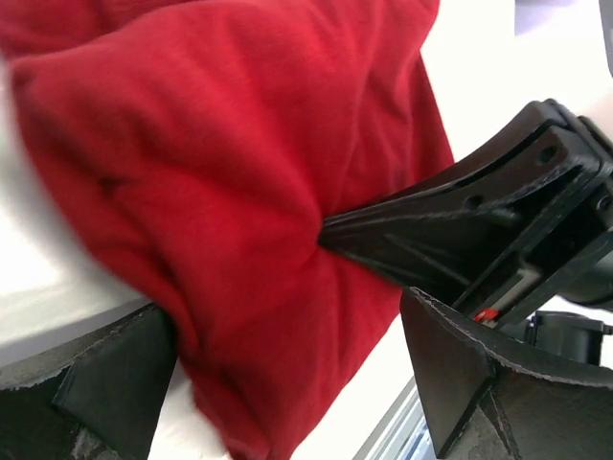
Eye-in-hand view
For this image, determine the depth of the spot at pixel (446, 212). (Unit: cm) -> ~16.5 centimetres
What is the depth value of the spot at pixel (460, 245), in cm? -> ~18.1 centimetres
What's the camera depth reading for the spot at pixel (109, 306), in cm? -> ~12.8 centimetres
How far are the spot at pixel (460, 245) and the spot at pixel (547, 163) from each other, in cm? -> ~5.5 centimetres
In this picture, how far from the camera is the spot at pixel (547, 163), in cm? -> ~14.0 centimetres
